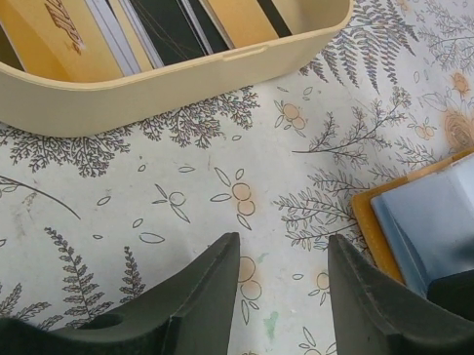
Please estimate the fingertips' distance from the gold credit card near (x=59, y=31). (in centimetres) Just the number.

11.2

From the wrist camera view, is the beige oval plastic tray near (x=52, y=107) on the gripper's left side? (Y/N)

Y

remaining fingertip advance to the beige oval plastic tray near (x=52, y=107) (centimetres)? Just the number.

2.7

